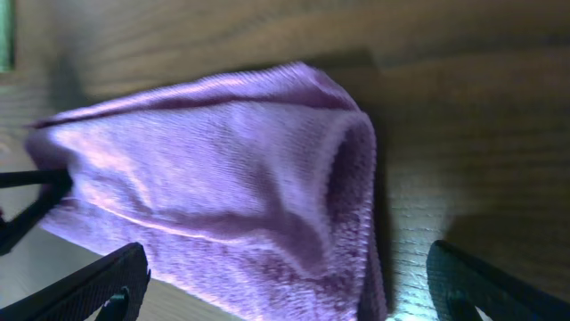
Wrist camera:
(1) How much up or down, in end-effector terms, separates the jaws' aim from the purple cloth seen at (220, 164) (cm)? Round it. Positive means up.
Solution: 1
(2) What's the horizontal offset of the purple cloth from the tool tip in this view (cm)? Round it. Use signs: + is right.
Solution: -3
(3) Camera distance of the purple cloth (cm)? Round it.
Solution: 14
